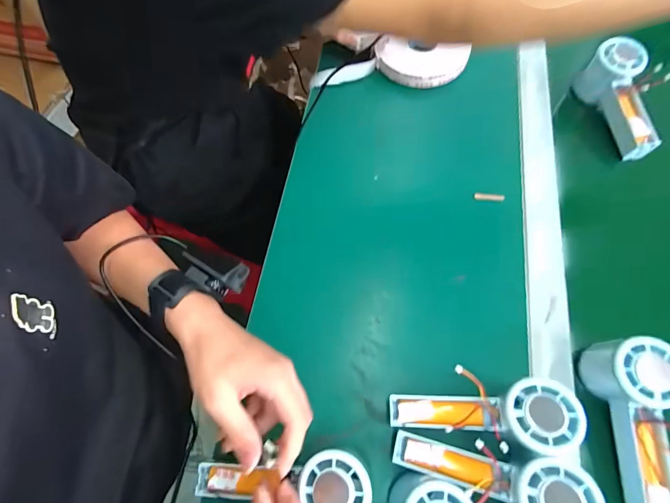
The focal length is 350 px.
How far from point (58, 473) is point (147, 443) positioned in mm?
100

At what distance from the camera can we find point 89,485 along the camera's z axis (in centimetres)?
26.6

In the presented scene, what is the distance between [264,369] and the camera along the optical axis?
10.79 inches

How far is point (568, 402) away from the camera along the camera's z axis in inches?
11.53

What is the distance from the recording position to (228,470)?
0.994 ft

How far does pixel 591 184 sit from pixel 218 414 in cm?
66.9

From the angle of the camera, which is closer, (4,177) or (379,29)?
(4,177)

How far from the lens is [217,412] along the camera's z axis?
0.265 metres

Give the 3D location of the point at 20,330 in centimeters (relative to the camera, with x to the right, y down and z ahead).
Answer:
(-19.3, 4.8, 20.5)

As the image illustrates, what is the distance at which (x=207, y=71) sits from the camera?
45.0cm

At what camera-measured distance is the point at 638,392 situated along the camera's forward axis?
0.306m

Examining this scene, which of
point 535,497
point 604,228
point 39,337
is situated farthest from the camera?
point 604,228

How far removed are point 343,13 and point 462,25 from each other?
10.1 cm

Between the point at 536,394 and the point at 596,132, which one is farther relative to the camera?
the point at 596,132

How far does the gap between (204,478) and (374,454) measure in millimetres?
158

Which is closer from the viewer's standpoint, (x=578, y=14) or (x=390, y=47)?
(x=578, y=14)

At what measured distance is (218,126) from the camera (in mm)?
536

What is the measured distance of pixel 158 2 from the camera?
1.162 feet

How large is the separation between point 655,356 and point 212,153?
573mm

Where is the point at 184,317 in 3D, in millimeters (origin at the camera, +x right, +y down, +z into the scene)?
(-130, 57, 294)

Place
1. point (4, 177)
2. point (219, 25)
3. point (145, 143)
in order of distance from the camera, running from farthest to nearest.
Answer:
point (145, 143), point (219, 25), point (4, 177)

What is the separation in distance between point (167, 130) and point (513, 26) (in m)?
0.442

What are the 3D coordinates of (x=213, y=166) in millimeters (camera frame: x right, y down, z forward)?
(-193, -132, 553)
